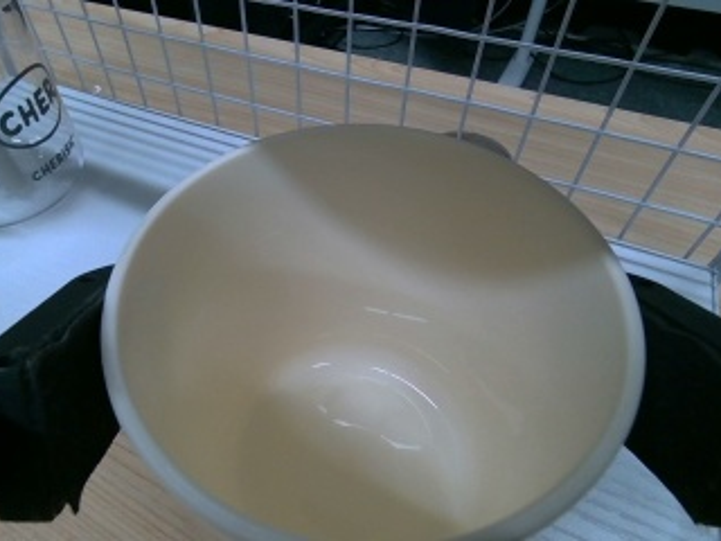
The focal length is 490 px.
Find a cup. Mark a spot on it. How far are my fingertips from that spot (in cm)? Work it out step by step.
Where the fingertips would meet: pixel (355, 298), depth ≈ 11.2 cm
Cup: pixel (370, 339), depth ≈ 12.5 cm
Ahead = object depth - fingertip depth = 12.5 - 11.2 = 1.3 cm
Right of the fingertips ≈ 0.5 cm
Down from the fingertips ≈ 1.1 cm
Straight-line distance = sqrt(ahead^2 + right^2 + down^2) = sqrt(1.3^2 + 0.5^2 + 1.1^2) = 1.8 cm
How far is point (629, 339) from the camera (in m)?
0.071
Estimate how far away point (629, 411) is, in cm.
6.5
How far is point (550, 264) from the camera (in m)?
0.089
